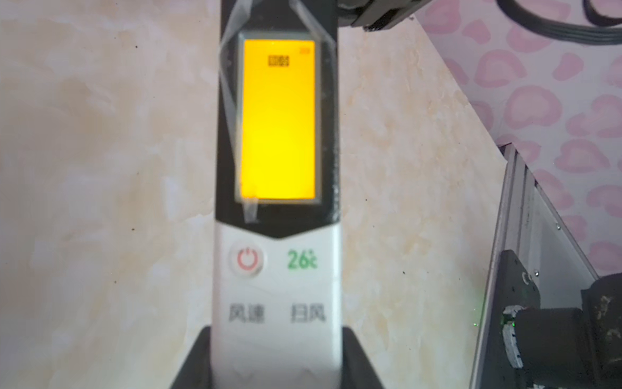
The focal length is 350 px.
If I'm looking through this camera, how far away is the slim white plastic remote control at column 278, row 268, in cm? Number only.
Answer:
7.9
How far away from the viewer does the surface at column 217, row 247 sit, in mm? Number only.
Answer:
78
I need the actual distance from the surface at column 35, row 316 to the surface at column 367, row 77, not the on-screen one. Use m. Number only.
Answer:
0.329
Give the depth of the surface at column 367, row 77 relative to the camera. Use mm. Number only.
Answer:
370
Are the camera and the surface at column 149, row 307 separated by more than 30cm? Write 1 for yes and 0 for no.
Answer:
0
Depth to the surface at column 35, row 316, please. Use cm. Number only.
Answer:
14.5
